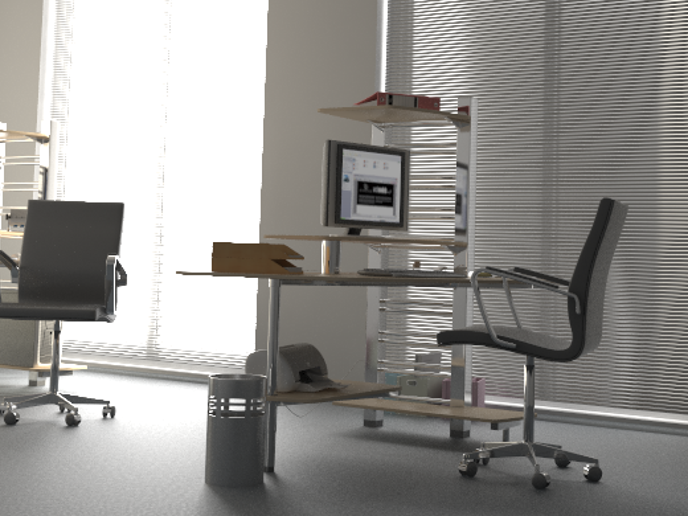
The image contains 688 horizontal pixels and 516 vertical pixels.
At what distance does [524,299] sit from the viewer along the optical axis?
246 inches

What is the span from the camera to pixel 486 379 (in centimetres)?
637

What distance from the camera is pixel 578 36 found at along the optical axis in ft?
20.0

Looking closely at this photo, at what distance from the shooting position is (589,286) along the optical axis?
166 inches

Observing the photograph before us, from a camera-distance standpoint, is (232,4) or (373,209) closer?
(373,209)

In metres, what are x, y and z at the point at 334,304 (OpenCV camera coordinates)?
(-0.06, 0.27, 6.84)

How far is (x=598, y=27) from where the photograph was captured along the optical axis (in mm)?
6039

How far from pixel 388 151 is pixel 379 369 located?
3.57 feet

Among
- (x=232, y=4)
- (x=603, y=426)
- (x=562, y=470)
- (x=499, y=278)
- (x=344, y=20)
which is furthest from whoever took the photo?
(x=232, y=4)

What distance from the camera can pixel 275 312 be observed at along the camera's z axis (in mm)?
4429

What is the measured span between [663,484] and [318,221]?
3.03m

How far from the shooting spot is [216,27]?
7611mm

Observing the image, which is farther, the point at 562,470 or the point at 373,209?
the point at 373,209

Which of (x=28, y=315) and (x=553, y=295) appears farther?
(x=553, y=295)

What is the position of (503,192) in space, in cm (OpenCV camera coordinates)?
(86, -36, 633)

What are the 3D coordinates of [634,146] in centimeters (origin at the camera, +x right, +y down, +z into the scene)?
(148, -57, 592)

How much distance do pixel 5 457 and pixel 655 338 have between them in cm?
313

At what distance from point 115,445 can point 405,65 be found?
2862mm

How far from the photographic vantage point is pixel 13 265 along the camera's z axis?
576 centimetres

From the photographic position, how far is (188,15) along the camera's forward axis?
7.74m

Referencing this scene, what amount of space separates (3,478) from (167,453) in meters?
0.78

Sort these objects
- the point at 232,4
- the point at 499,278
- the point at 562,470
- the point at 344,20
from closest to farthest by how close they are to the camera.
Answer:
the point at 562,470
the point at 499,278
the point at 344,20
the point at 232,4

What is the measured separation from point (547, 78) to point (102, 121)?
329cm
